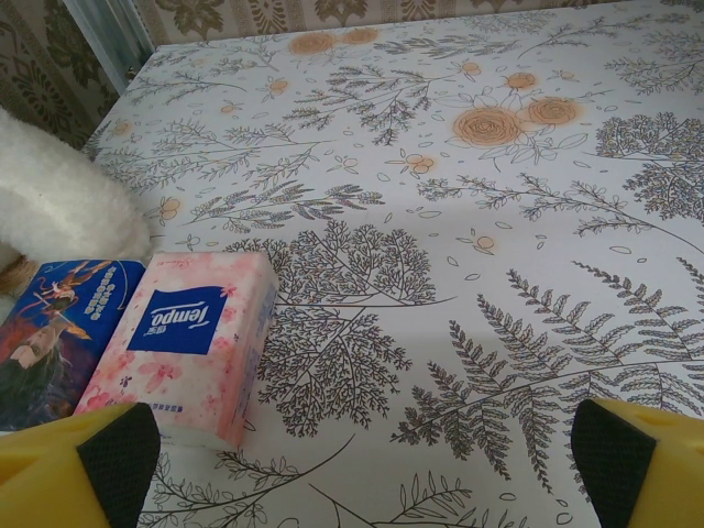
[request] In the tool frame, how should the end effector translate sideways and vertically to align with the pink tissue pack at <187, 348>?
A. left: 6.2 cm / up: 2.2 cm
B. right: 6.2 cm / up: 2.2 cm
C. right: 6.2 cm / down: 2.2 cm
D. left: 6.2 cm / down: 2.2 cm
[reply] D
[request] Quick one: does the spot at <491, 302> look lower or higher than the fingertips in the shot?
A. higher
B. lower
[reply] A
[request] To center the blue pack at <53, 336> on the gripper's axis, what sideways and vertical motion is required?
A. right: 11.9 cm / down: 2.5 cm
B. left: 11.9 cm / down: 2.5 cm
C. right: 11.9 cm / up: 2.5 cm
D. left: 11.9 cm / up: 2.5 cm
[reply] B
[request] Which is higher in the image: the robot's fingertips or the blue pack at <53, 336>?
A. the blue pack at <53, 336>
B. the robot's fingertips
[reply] A
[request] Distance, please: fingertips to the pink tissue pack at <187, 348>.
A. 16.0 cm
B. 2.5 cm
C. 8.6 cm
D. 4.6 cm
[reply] C
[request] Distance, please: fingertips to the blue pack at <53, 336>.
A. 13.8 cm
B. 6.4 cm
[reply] A
